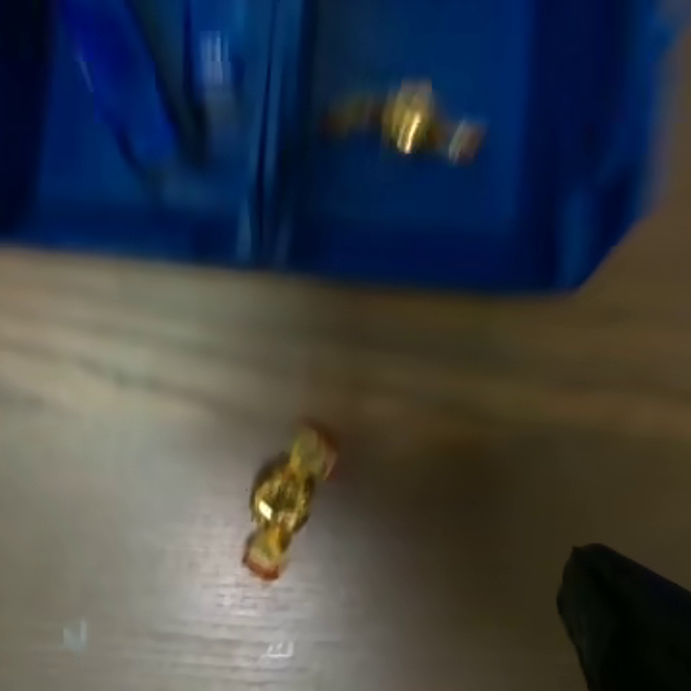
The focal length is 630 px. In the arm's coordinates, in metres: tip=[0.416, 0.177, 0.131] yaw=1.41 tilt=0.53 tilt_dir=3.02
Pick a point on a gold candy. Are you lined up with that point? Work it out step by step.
Gold candy: at (298, 471)
Spot straight below the gripper: (287, 446)
Gap right in the picture: about 0.004 m
Gap up in the picture: about -0.008 m
Picture right, in the arm's axes = (cos(yaw), sin(yaw)) = (cos(1.41), sin(1.41)) = (0.160, 0.987)
Picture up, in the arm's axes = (-sin(yaw), cos(yaw)) = (-0.987, 0.160)
Move = gap right * picture right + gap up * picture up = 0.004 * (0.160, 0.987) + (-0.008) * (-0.987, 0.160) = (0.009, 0.003) m
Target = tip + move = (0.416, 0.177) + (0.009, 0.003) = (0.425, 0.180) m
Length of the move = sqrt(0.009^2 + 0.003^2) = 0.009 m
Lined up (within 0.02 m)? 0.009 < 0.02, so yes
